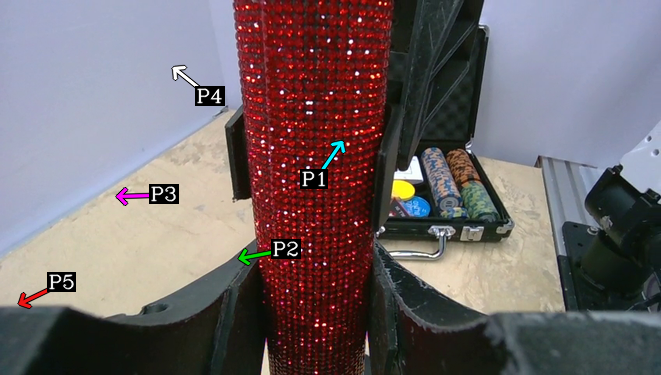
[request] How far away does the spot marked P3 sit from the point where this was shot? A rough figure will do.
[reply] 0.56 m
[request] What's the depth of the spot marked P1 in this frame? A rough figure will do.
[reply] 0.08 m
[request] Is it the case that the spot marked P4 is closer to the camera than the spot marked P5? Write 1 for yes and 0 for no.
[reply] 0
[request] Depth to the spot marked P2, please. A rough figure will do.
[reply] 0.11 m
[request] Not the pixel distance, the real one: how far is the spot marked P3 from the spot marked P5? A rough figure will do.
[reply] 0.20 m
